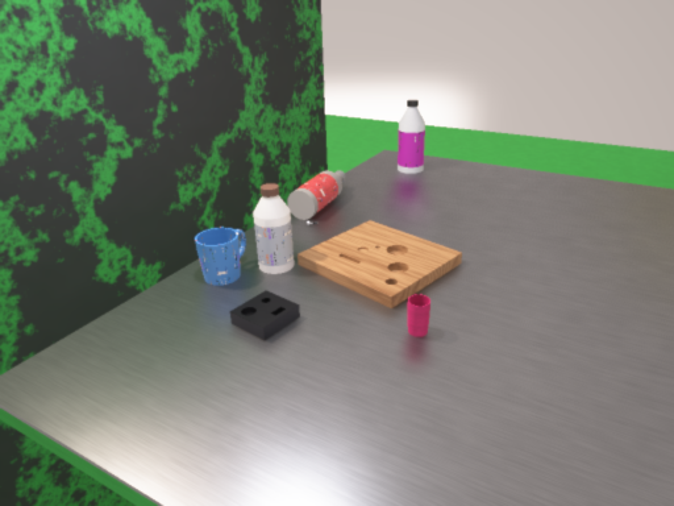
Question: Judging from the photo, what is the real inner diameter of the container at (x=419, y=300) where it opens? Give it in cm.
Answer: 3

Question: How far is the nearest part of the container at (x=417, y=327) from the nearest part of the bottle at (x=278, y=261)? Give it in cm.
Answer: 26

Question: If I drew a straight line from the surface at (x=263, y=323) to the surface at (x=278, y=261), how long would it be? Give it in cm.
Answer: 18

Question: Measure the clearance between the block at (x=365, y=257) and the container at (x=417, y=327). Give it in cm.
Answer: 5

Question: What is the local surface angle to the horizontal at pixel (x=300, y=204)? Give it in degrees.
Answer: 90

